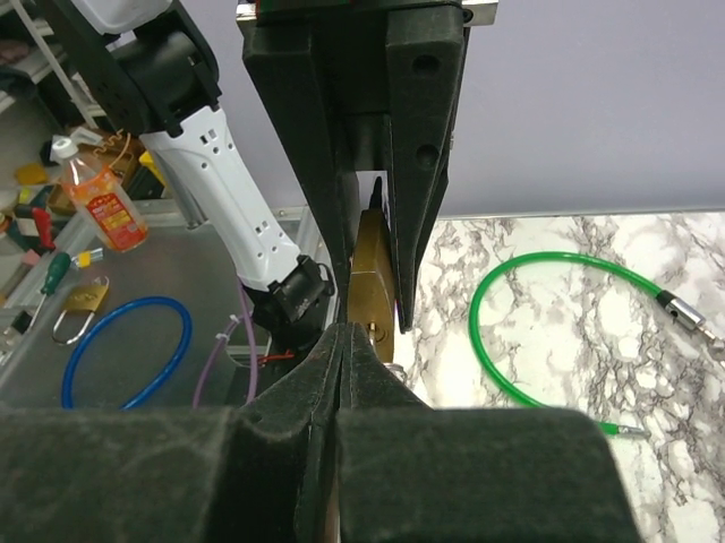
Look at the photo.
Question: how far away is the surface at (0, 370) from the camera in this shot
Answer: 0.663 m

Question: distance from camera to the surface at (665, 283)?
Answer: 0.604 m

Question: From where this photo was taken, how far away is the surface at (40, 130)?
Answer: 2.283 m

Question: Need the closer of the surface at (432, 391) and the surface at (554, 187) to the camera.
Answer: The surface at (432, 391)

